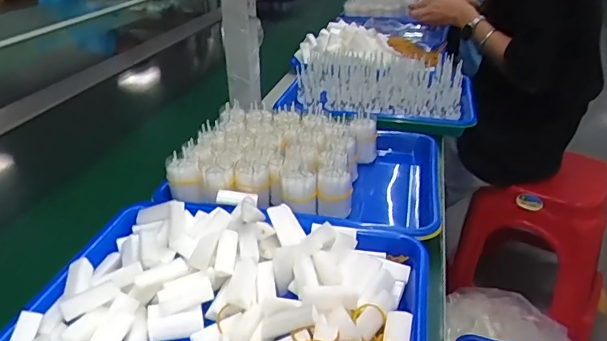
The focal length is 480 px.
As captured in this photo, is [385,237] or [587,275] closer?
[385,237]

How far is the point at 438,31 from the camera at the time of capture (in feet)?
4.895

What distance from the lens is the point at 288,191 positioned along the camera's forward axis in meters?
0.537

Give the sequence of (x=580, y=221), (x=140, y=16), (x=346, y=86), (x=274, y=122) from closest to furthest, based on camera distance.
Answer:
(x=274, y=122), (x=346, y=86), (x=580, y=221), (x=140, y=16)

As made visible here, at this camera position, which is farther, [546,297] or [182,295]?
[546,297]

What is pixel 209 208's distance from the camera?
0.526m

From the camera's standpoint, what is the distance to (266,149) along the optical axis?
0.588 m

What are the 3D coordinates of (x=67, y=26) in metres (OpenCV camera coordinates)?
(-1.188, -0.723, 2.419)

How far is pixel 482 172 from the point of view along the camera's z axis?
1629 millimetres

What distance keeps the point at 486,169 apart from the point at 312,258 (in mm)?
1310

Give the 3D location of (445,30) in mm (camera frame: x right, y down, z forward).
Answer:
(428, -421, 1447)

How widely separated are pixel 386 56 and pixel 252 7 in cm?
42.0

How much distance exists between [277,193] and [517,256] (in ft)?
4.504

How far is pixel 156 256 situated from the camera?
46.0 centimetres

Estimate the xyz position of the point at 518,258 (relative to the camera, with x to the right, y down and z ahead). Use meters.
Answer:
(0.745, 0.304, 1.664)

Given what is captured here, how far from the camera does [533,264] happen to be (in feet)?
5.506

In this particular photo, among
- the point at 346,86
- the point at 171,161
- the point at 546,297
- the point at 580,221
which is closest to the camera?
the point at 171,161

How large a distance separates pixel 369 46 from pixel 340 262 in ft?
2.653

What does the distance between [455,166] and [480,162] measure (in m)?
0.316

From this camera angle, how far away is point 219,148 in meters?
0.589

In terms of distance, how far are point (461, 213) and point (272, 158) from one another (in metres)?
0.819

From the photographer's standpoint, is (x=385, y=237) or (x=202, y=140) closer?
(x=385, y=237)

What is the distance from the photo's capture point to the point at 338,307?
0.395 meters
